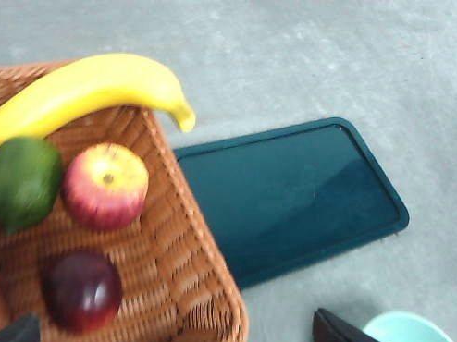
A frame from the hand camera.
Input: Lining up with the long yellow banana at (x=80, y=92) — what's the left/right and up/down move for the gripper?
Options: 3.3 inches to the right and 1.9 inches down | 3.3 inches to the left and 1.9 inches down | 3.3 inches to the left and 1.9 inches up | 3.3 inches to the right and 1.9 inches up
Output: 3.3 inches to the left and 1.9 inches up
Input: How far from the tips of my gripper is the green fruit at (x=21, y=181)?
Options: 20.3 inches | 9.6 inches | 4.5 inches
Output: 9.6 inches
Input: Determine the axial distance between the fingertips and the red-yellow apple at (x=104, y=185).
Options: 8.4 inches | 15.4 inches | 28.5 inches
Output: 8.4 inches
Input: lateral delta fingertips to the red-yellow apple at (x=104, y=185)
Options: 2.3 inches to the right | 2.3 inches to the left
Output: 2.3 inches to the left
